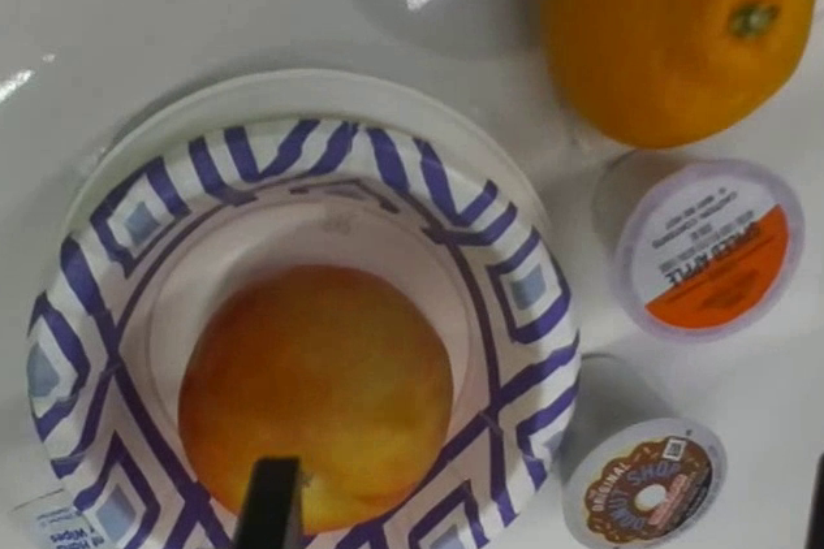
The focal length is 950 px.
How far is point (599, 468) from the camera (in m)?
0.273
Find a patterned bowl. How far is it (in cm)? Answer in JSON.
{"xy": [150, 259], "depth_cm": 26.3}
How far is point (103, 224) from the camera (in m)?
0.236
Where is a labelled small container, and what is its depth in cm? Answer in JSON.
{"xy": [706, 246], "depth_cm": 24.5}
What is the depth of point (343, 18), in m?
0.252
